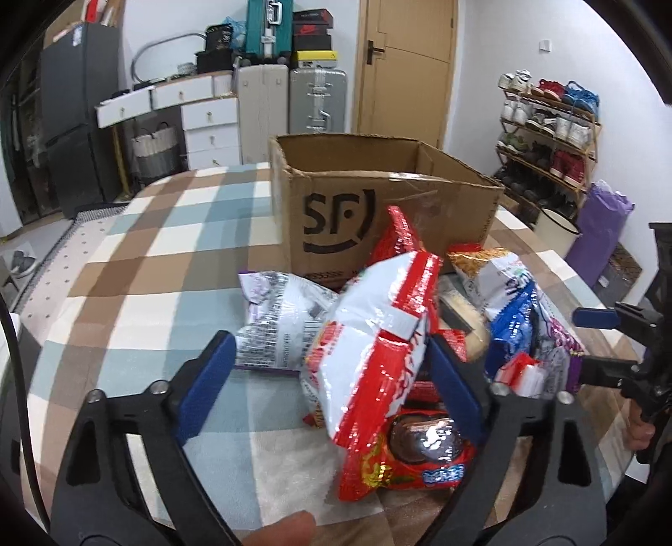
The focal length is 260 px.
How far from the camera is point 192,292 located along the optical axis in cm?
24.8

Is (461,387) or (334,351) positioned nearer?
(461,387)

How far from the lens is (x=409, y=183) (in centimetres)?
19.9

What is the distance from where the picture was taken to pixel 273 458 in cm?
13.5

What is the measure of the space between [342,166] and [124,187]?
2.413 m

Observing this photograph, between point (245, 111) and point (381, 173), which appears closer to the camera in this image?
point (381, 173)

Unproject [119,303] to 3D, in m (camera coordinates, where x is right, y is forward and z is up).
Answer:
(-0.241, 0.221, -0.044)

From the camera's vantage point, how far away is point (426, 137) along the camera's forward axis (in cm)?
243.8

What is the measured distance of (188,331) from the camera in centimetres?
21.0

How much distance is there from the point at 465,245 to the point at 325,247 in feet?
0.505

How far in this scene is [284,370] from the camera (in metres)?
0.177

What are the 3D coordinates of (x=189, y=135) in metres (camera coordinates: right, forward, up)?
(-1.044, 1.545, 0.960)

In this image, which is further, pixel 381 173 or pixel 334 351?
pixel 381 173

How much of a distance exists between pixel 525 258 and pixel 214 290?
1.463ft

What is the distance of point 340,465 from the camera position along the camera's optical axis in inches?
5.29

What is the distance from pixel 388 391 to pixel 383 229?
0.517 ft

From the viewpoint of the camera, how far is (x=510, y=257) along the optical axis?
0.729ft

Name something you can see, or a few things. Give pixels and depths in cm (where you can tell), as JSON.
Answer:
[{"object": "red-and-white packet", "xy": [378, 336], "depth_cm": 10.7}, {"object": "shoe rack", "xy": [546, 126]}, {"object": "open cardboard box", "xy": [378, 210], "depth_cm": 21.0}]
